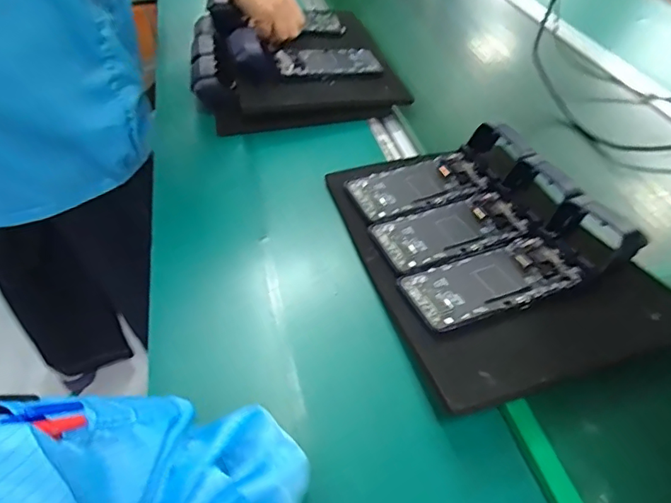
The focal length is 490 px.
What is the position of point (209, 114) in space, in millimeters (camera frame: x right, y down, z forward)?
(-177, -194, 693)

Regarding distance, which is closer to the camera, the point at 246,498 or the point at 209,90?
the point at 246,498

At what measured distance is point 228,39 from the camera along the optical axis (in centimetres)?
72.1

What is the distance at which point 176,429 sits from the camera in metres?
0.309

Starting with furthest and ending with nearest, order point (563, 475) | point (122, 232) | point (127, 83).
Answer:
point (122, 232)
point (127, 83)
point (563, 475)

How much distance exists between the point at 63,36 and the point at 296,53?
316 millimetres

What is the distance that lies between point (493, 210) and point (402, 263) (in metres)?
0.133

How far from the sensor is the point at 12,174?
613 millimetres

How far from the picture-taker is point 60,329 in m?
0.913

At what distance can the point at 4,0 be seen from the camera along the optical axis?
0.502 m

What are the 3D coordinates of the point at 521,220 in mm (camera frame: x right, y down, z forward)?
(201, -34, 518)

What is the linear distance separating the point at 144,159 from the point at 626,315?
2.085 feet

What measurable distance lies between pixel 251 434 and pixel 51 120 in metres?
0.486

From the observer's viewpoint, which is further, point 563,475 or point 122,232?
point 122,232

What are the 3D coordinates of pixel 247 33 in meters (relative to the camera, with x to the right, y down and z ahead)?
(-0.128, -0.320, 0.718)

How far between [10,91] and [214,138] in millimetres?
237

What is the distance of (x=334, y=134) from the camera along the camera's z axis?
0.703 metres

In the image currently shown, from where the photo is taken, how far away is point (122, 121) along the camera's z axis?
2.152ft

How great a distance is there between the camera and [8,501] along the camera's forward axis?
7.10 inches

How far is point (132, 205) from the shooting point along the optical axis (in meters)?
0.741

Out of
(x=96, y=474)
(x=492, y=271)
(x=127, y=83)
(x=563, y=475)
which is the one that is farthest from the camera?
(x=127, y=83)

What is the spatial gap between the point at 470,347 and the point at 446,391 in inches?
1.75

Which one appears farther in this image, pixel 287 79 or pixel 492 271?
pixel 287 79
